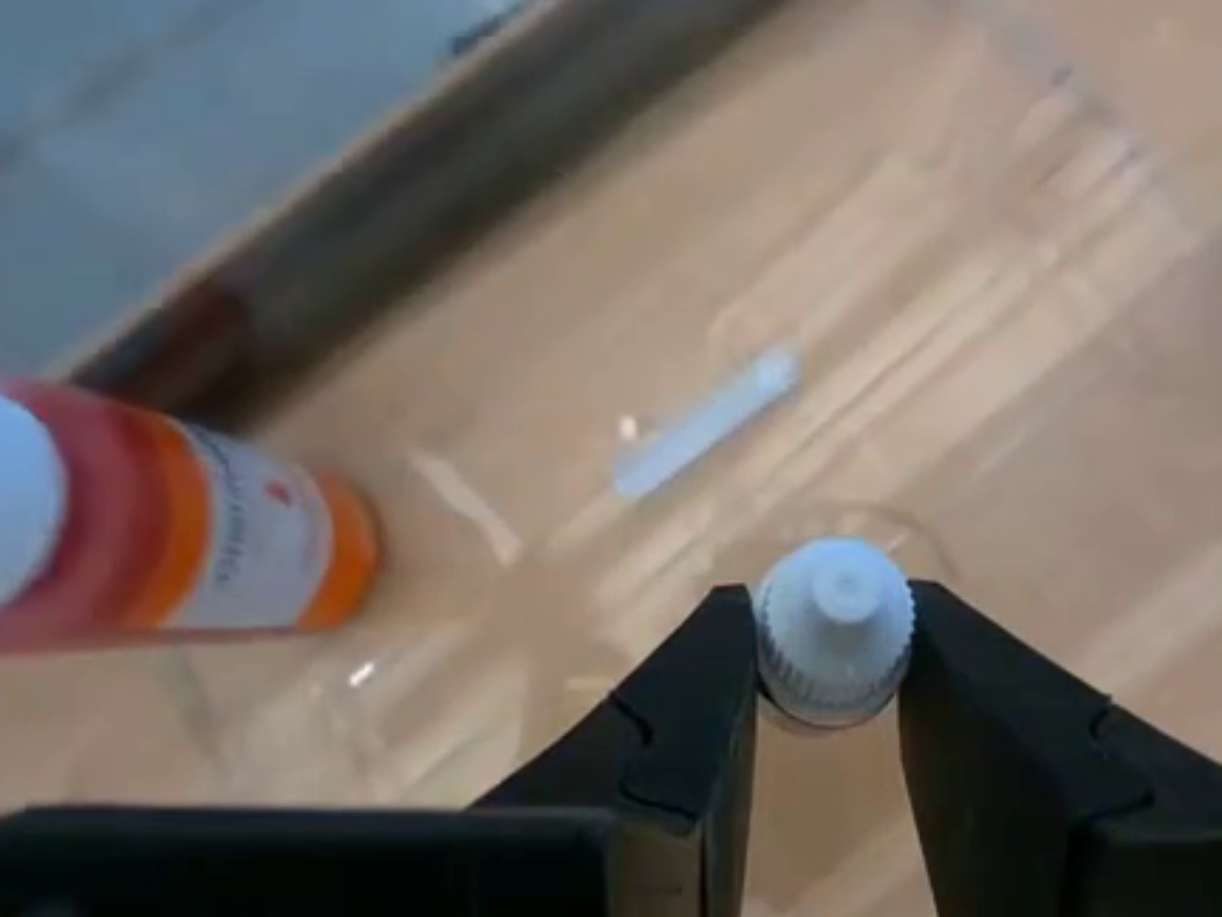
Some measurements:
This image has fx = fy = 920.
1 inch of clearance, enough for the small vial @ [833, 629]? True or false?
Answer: True.
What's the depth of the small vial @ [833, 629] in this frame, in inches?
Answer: 3.5 inches.
